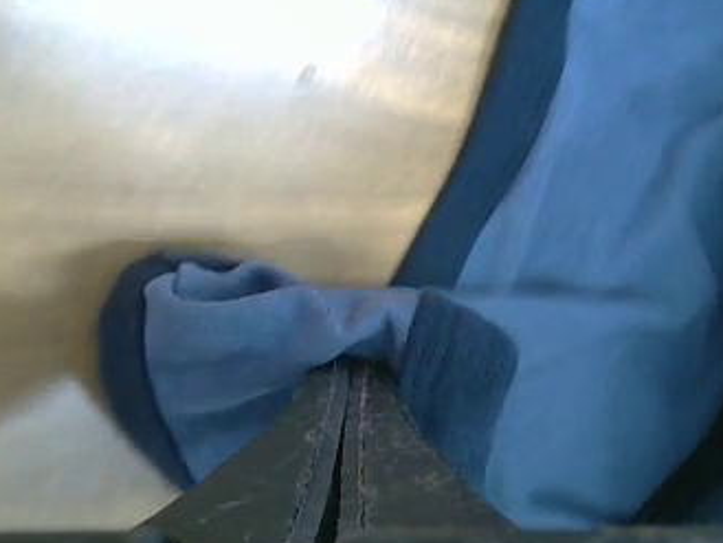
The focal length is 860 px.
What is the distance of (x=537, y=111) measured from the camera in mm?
189

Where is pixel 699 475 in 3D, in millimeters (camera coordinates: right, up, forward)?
(96, -58, 241)

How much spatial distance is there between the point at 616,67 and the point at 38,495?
0.512ft

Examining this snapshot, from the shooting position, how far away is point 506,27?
0.19 metres

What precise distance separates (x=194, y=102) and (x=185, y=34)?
12mm

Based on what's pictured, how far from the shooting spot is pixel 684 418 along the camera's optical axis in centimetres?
23.1

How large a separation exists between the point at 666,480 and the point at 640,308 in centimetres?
5.6

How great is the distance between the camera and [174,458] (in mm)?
158

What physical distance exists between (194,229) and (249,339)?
0.083 ft

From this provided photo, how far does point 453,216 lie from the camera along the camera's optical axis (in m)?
0.19

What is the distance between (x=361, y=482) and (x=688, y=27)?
0.17 metres

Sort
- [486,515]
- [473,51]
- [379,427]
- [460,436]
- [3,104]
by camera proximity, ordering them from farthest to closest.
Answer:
[473,51] > [460,436] > [3,104] > [379,427] > [486,515]

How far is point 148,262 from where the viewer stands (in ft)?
0.50

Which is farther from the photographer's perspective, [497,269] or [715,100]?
[715,100]

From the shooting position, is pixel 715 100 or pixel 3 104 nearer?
pixel 3 104

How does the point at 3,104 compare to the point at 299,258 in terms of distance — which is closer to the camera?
the point at 3,104

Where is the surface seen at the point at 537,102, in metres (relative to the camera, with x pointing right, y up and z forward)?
(0.039, 0.037, 0.189)

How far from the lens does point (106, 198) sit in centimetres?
14.7

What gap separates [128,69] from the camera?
142 millimetres

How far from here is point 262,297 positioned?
149mm

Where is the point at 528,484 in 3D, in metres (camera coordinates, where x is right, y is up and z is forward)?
(0.041, -0.052, 0.210)

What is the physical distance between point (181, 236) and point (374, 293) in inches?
1.55

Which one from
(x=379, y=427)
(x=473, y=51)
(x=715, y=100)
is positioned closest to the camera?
(x=379, y=427)
